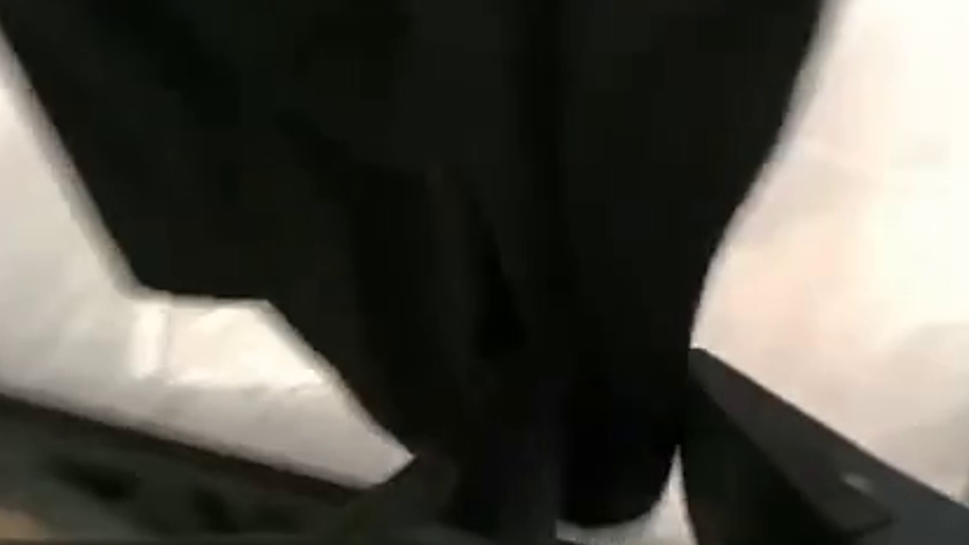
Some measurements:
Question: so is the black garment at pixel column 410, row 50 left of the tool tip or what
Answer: yes

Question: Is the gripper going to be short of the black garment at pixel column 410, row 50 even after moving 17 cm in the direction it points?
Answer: no

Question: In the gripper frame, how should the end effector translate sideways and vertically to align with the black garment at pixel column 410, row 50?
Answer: left by 3.9 cm and up by 4.1 cm

